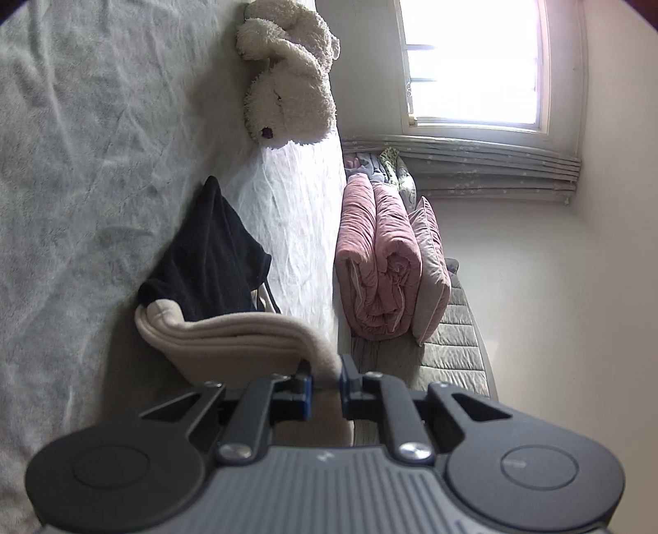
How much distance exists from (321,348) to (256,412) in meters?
0.060

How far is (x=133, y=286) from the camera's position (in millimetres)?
165

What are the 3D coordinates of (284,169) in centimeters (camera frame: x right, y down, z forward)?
(-6.9, -20.7, 50.1)

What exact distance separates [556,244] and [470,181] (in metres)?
0.921

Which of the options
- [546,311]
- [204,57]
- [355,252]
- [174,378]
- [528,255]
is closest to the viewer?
[174,378]

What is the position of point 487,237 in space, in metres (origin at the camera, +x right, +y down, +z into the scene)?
(1.228, -0.393, 2.067)

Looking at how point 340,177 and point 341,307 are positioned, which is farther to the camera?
point 340,177

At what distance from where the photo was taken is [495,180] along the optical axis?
2.268 m

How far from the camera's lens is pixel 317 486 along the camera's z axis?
2.00 inches

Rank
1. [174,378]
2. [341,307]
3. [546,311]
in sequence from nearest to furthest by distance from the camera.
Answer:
[174,378]
[341,307]
[546,311]

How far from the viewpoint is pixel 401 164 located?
2.155 metres

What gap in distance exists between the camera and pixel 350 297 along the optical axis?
3.760 ft

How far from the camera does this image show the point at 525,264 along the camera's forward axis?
1803mm

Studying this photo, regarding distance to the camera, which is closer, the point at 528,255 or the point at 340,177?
the point at 340,177

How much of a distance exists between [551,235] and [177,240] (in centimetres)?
270.4

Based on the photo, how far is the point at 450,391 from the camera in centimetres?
8.9

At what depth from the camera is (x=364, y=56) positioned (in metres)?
1.817

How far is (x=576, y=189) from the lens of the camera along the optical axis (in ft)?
6.860

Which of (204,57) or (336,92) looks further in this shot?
(336,92)

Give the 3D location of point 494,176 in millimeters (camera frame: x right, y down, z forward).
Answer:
(1481, -979, 2243)

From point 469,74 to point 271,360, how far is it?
9.249 feet

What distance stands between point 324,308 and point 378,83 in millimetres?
2059

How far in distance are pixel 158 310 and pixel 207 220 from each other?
3.91 inches
